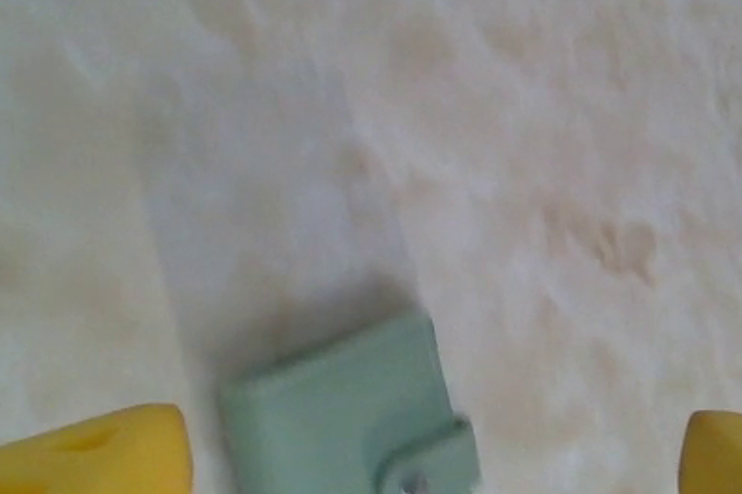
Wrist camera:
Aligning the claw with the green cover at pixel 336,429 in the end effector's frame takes 30 mm to the left and 95 mm down.
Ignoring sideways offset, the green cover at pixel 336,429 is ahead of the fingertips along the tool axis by 97 mm.
